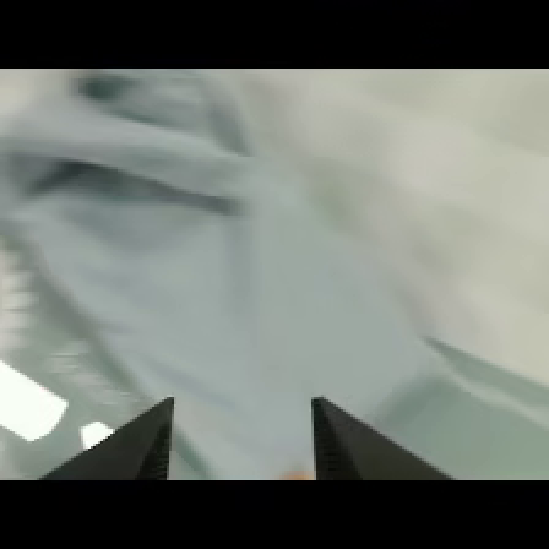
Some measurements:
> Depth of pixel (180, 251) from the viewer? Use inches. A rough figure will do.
Pixel (180, 251) sits about 15 inches away.
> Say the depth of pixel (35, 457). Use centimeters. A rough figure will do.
46 centimeters or so.
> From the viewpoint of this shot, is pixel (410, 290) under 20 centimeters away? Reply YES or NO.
NO
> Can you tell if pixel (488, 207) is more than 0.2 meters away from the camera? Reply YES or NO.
YES
